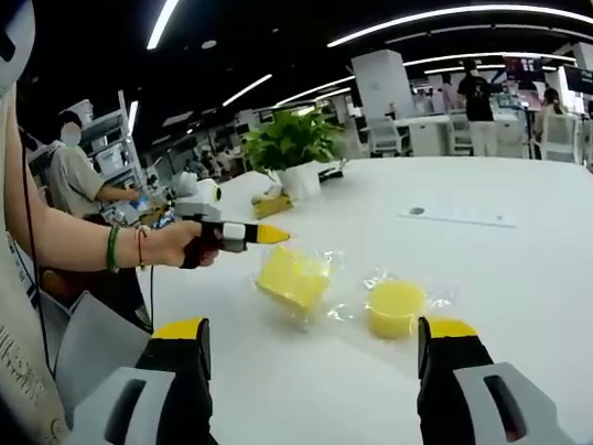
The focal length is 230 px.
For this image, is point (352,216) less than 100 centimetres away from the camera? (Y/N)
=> Y.
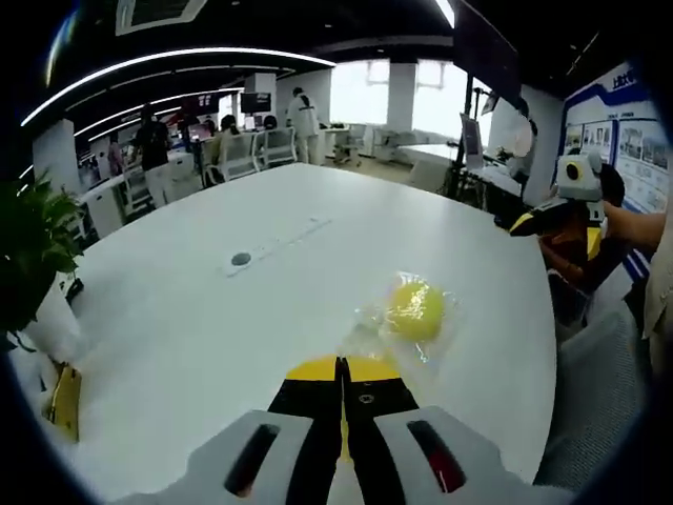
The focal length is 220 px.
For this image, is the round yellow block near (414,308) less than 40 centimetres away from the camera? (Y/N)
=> Y.
